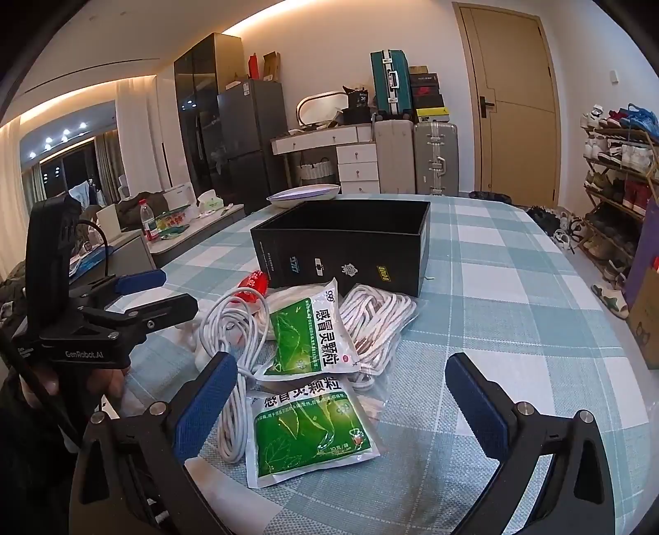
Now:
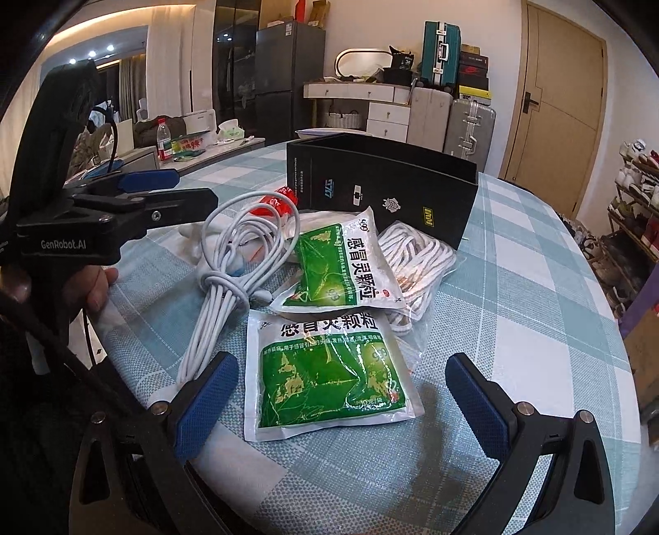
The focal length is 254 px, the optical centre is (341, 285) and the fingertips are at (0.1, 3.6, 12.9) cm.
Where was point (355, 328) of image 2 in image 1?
[320, 391]
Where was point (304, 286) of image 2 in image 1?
[278, 359]
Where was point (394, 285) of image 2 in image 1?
[352, 351]
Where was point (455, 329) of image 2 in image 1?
[419, 372]
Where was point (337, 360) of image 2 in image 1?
[308, 419]
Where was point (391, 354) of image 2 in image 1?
[354, 407]
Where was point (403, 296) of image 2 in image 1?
[361, 358]
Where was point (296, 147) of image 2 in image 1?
[258, 231]
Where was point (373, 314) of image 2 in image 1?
[336, 377]
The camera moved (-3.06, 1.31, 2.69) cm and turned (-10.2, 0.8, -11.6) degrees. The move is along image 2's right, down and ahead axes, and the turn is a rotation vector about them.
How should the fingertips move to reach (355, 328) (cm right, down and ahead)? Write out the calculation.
Match in image 1: (320, 391)
Lens distortion: too large to triangulate
Depth by eye ≈ 12.0 cm
Right of the camera = (x - centre x) · depth / focal length = (355 - 341) · 12.0 / 254 = 0.7 cm
Down from the camera = (y - centre y) · depth / focal length = (328 - 285) · 12.0 / 254 = 2.0 cm
Offset = (right, down, depth) - fingertips = (0.7, 2.0, 12.0) - (0.1, 3.6, 12.9) = (0.6, -1.6, -0.9) cm
Between the fingers? maybe
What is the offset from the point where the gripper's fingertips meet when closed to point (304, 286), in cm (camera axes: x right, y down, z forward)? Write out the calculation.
Match in image 1: (278, 359)
Lens distortion: too large to triangulate
Depth by eye ≈ 13.8 cm
Right of the camera = (x - centre x) · depth / focal length = (304 - 341) · 13.8 / 254 = -2.0 cm
Down from the camera = (y - centre y) · depth / focal length = (286 - 285) · 13.8 / 254 = 0.1 cm
Offset = (right, down, depth) - fingertips = (-2.0, 0.1, 13.8) - (0.1, 3.6, 12.9) = (-2.1, -3.5, 0.9) cm
Between the fingers? no
